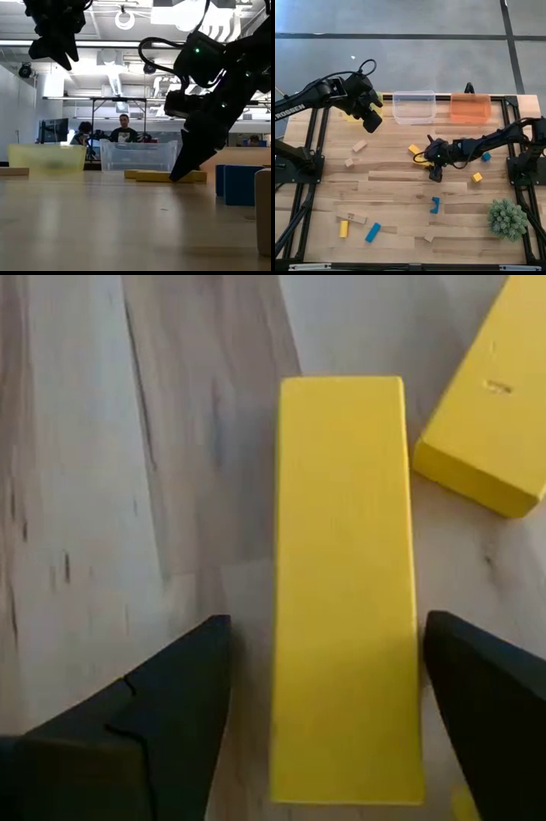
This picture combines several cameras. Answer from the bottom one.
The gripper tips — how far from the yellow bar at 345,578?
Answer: approximately 0.016 metres
